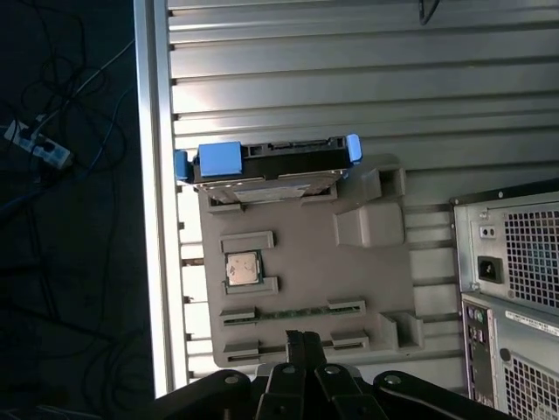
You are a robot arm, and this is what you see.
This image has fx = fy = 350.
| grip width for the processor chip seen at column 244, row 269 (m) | 0.039 |
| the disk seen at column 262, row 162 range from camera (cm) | 22.1 |
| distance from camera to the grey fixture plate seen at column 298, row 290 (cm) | 36.4 |
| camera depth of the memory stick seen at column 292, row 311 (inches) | 14.2 |
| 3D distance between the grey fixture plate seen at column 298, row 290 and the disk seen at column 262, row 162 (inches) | 7.3 |
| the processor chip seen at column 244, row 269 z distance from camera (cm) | 35.5 |
